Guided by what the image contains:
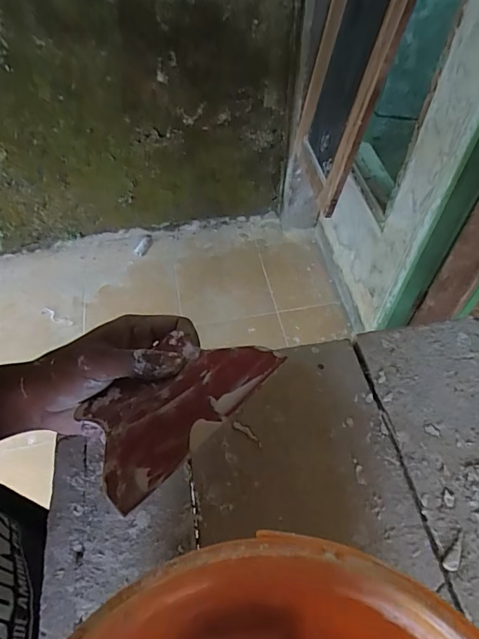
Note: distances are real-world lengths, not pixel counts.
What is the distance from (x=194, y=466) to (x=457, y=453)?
193 millimetres

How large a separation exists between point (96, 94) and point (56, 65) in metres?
0.128

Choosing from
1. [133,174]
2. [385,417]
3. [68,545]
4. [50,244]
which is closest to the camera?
[68,545]

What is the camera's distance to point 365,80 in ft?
3.834

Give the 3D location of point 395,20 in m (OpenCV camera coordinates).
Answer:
(0.389, -0.745, 1.084)

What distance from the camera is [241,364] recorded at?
0.272 metres

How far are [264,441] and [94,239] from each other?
166.9 centimetres

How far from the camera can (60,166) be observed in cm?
152.6

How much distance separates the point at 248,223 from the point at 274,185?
9.02 inches

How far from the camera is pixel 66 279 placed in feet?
5.751

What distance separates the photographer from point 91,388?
29.0 centimetres

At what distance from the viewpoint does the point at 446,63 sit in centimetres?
102.1

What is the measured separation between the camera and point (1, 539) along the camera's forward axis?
0.309 meters

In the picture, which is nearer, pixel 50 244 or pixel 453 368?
pixel 453 368

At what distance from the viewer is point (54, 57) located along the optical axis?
1.215 meters

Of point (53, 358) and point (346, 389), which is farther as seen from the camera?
point (346, 389)

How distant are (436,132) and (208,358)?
40.27 inches

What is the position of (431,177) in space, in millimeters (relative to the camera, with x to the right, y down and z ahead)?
(503, -371, 1139)

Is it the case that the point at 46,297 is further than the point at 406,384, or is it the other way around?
the point at 46,297

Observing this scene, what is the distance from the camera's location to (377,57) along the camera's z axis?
1050mm

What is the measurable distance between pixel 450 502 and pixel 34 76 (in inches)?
58.09

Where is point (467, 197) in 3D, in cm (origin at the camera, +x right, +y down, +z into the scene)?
(57.1, -30.7, 109.1)

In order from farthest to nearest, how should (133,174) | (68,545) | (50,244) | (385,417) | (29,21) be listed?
(50,244) > (133,174) > (29,21) > (385,417) > (68,545)
